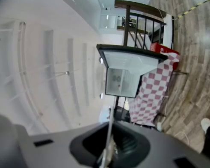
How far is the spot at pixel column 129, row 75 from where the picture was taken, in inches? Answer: approximately 38.2 in
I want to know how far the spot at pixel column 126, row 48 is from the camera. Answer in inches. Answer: approximately 13.3 in
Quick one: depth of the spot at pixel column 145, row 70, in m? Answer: approximately 0.517 m
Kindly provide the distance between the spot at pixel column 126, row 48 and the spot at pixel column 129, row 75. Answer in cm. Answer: approximately 69.0 cm
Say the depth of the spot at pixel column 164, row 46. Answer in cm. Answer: approximately 73.0 cm
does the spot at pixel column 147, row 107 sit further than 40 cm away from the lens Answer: yes
